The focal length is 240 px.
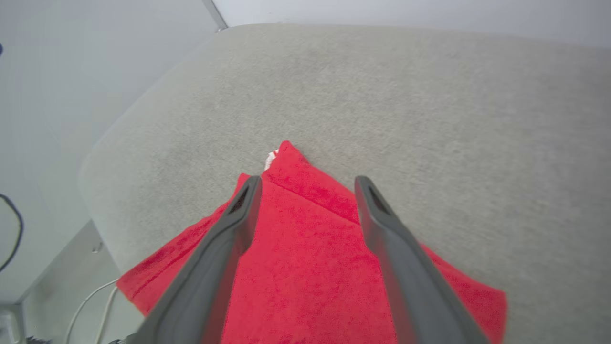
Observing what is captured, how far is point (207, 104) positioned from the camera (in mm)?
371

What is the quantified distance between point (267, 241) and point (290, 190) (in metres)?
0.049

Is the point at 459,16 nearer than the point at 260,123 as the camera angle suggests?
No

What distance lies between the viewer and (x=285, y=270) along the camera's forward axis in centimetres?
17.6

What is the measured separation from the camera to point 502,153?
184 mm

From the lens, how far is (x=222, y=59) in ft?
1.493

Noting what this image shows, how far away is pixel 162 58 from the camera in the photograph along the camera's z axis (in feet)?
2.360

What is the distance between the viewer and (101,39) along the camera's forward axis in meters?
0.579

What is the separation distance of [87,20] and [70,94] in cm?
19.0

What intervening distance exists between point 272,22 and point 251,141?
0.641 m

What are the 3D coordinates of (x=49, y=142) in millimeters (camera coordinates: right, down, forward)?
(-624, -64, 540)

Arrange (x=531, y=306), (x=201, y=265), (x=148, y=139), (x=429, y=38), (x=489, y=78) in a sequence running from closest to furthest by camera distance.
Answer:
(x=201, y=265)
(x=531, y=306)
(x=489, y=78)
(x=429, y=38)
(x=148, y=139)

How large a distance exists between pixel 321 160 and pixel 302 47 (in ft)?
0.805

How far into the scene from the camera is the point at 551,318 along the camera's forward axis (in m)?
0.124

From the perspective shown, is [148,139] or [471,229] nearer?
[471,229]

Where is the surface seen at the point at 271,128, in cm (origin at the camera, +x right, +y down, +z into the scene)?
(-4.0, -5.0, 28.7)

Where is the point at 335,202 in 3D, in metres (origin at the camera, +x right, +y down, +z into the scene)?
(0.026, 0.028, 0.195)

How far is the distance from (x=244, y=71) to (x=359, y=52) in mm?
191

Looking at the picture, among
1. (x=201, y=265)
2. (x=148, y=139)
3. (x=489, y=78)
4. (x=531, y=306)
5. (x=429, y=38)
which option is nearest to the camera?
(x=201, y=265)

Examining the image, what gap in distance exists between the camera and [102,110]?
61.4 centimetres

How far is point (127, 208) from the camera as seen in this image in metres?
0.309

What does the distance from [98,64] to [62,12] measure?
0.126 metres

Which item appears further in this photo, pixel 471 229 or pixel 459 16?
pixel 459 16
